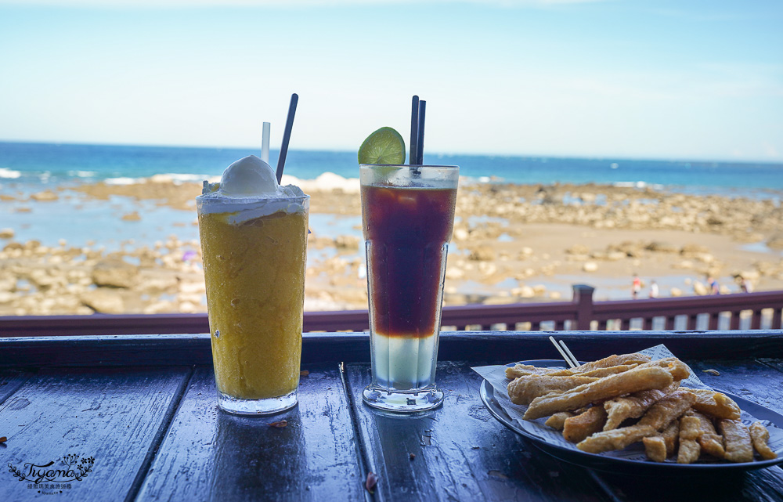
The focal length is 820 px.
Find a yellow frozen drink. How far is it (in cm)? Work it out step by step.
Location: (254, 285)
Edges: (250, 156), (257, 412)
Size in the image = √((257 - 250)² + (412 - 156)²) = 256 px
Actual size ≈ 18.3 cm
Depth = focal length × actual size / size in the image = 820 × 18.3 / 256 = 58.6 cm
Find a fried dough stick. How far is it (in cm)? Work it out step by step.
Location: (599, 391)
Edges: (525, 412), (669, 373)
Size in the image = √((669 - 525)² + (412 - 373)²) = 149 px
Actual size ≈ 9.4 cm
Depth = focal length × actual size / size in the image = 820 × 9.4 / 149 = 51.7 cm
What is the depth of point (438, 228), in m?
0.612
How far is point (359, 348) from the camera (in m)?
0.712
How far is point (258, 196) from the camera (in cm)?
58.1
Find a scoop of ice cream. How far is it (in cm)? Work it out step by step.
Location: (248, 178)
Edges: (220, 181), (275, 176)
Size in the image = √((275 - 220)² + (181 - 176)²) = 55 px
Actual size ≈ 3.9 cm
Depth = focal length × actual size / size in the image = 820 × 3.9 / 55 = 58.1 cm
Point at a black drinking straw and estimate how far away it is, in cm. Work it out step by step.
Location: (286, 136)
Edges: (278, 182), (295, 92)
Size in the image = √((295 - 278)² + (182 - 92)²) = 92 px
Actual size ≈ 6.9 cm
Depth = focal length × actual size / size in the image = 820 × 6.9 / 92 = 61.5 cm
